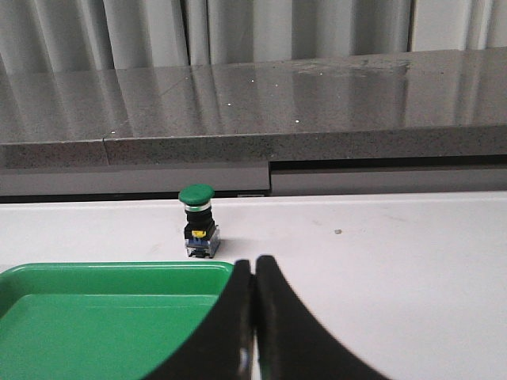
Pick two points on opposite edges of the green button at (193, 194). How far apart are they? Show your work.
True span ≈ 3.9 cm
Endpoints: (178, 197), (214, 191)
Span in the image = √((214 - 178)² + (197 - 191)²) = 36 px
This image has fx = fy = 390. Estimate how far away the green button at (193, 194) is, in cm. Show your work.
Depth = focal length × true span / span in the image = 390 × 3.9 / 36 = 42.2 cm
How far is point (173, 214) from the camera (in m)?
0.537
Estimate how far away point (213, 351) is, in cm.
6.9
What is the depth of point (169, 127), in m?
0.569
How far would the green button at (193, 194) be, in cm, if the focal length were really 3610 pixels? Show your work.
Depth = focal length × true span / span in the image = 3610 × 3.9 / 36 = 391.1 cm
